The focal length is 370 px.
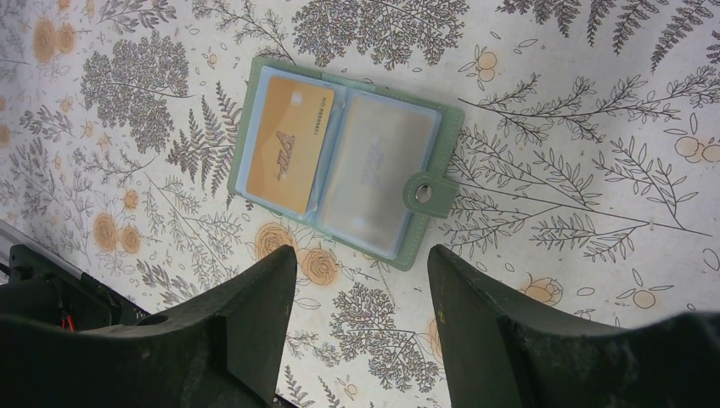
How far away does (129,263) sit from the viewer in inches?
14.04

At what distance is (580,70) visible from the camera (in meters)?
0.188

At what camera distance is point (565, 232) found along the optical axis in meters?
0.196

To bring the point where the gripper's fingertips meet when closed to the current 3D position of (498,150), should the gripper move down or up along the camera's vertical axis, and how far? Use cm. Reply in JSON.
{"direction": "up", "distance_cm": 5.1}

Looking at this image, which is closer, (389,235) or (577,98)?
(577,98)

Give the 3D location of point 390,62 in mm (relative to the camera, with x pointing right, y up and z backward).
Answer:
(17, 91, -230)

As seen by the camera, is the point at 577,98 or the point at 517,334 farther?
the point at 577,98

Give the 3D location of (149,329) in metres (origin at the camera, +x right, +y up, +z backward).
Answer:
(-0.039, -0.022, -0.065)

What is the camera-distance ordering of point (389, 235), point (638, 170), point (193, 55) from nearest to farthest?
1. point (638, 170)
2. point (389, 235)
3. point (193, 55)

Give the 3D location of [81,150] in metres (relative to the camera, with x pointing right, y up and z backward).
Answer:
(-0.292, 0.060, -0.376)

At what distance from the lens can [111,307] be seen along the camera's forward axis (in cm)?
36.5

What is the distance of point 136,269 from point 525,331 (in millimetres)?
383

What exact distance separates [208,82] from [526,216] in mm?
258

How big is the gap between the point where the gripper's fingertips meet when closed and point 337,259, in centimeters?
11.0

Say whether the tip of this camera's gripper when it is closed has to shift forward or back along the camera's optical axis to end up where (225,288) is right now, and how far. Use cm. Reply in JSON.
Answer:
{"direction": "back", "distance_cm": 5.1}

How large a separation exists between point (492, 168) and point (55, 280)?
457 millimetres

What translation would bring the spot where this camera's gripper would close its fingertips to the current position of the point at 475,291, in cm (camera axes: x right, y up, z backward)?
(2.9, -0.3, 5.6)

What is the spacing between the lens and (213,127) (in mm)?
296

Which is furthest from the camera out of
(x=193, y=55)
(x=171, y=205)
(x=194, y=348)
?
(x=171, y=205)

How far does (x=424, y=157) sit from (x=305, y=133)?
83 mm

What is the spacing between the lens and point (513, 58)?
20.0 cm

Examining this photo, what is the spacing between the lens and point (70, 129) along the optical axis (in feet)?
1.254

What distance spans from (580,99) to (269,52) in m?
0.206

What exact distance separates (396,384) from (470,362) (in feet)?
0.569

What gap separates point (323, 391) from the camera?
27.1cm

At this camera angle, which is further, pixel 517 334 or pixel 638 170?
pixel 638 170

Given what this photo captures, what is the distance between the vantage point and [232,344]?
7.9cm
